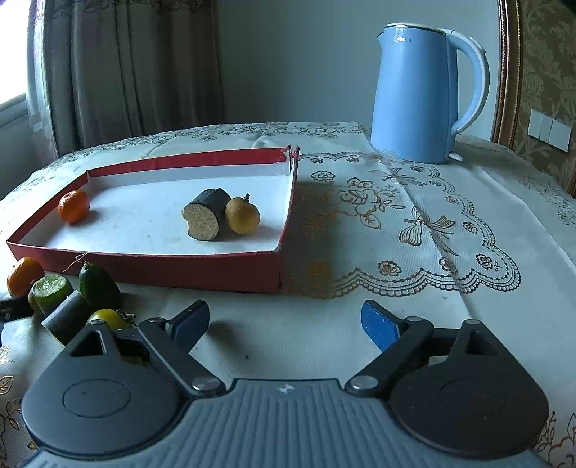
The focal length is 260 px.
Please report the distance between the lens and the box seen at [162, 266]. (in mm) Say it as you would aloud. one hundred sixty-one millimetres
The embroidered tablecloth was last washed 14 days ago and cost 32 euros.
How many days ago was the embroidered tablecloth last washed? The tablecloth was last washed 14 days ago.
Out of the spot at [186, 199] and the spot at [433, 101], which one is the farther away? the spot at [433, 101]
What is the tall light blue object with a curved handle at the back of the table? A jug or kettle
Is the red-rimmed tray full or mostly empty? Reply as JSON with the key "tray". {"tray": "mostly empty"}
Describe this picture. A black gripper reaches over a table with an embroidered cloth, where a red-rimmed white tray, some small fruit- or vegetable-like items and a light blue jug or kettle are set out.
